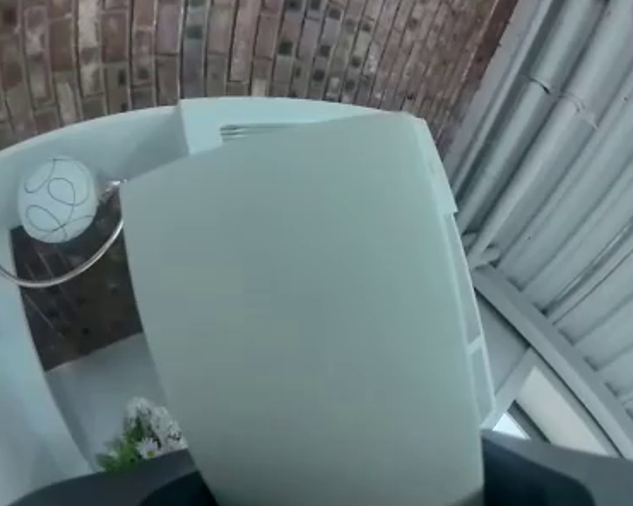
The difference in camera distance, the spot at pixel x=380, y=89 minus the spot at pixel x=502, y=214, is -0.204m.
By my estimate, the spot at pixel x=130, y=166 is 0.463m from the camera.
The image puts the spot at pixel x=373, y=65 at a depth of 0.754m.
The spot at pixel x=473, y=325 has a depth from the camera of 0.667m.
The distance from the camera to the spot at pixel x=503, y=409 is 0.845m.
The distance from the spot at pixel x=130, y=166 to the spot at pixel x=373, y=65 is 0.745m.
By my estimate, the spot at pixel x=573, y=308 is 1.040m from the camera.
